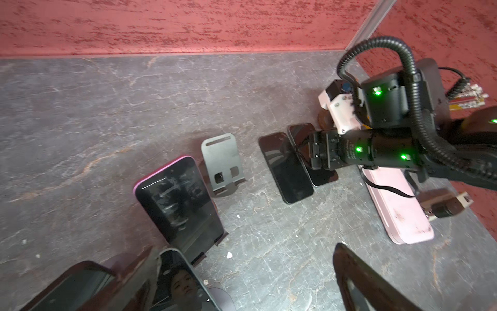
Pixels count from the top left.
end effector tip to the pink-edged phone at x=171, y=193 distance (millimetres): 138
